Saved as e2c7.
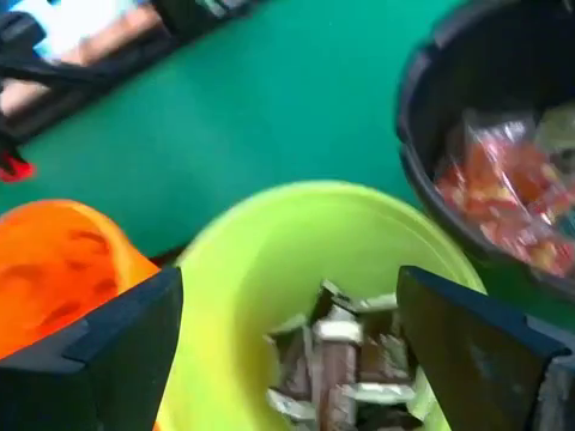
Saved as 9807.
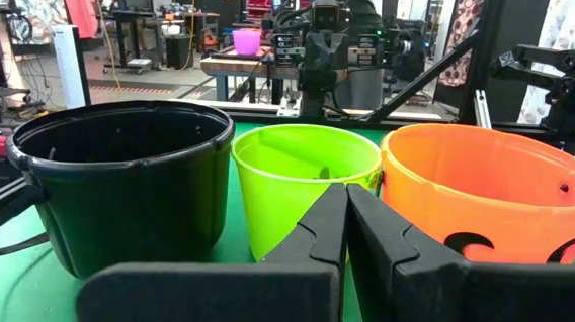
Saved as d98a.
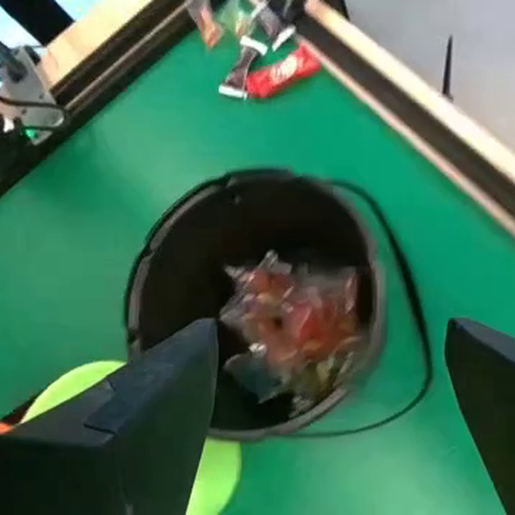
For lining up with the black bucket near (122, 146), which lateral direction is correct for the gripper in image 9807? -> left
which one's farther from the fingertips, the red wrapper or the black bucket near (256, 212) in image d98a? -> red wrapper
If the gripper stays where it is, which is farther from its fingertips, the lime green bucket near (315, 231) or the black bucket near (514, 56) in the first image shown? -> black bucket
